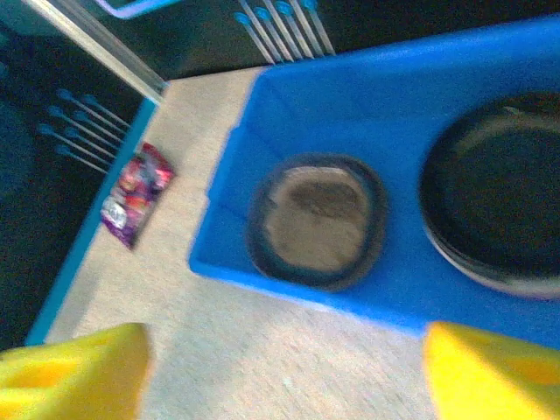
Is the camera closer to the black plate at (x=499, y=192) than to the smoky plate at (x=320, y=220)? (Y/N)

Y

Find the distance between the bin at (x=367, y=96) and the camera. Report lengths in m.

The camera is 0.36 m from the bin at (x=367, y=96).

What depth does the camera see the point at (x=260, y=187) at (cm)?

Maybe 39 cm.

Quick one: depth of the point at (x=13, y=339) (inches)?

The point at (x=13, y=339) sits about 24 in away.

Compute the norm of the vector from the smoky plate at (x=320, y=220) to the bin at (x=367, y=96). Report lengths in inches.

6 in

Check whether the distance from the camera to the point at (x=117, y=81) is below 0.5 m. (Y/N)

N

